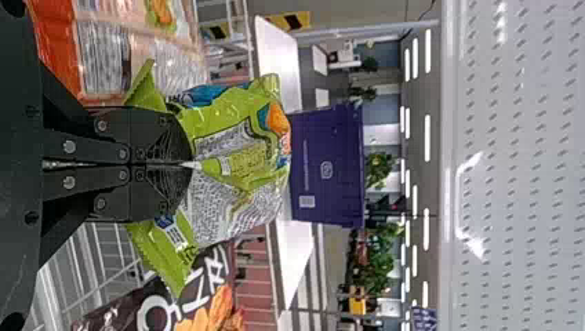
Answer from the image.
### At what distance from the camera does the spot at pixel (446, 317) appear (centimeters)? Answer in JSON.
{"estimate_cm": 44.2}

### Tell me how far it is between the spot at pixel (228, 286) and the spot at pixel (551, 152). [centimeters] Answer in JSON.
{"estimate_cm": 44.4}

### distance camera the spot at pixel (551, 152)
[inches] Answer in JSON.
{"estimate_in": 14.0}

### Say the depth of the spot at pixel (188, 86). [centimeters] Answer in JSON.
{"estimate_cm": 34.0}

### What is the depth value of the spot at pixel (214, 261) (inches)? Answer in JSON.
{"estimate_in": 15.4}

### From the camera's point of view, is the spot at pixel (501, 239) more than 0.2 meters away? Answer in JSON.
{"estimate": true}

